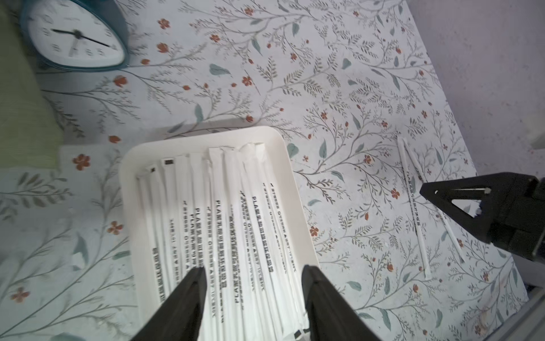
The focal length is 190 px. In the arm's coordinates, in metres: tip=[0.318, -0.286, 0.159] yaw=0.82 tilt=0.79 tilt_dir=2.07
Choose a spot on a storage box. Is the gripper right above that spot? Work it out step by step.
Storage box: at (130, 176)
Spot straight below the gripper: (224, 247)
Error right in the picture ≈ -0.104 m
Error up in the picture ≈ 0.070 m
Picture right, in the arm's axes = (cos(yaw), sin(yaw)) = (cos(0.82), sin(0.82)) = (0.682, 0.731)
Picture up, in the arm's axes = (-sin(yaw), cos(yaw)) = (-0.731, 0.682)
Move = error right · picture right + error up · picture up = -0.104 · (0.682, 0.731) + 0.070 · (-0.731, 0.682) = (-0.122, -0.028) m
New position = tip + move = (0.318, -0.286) + (-0.122, -0.028) = (0.196, -0.314) m
Distance to move = √((-0.122)² + (-0.028)²) = 0.125 m
Lined up (within 0.02 m)? 0.125 ≥ 0.02, so no
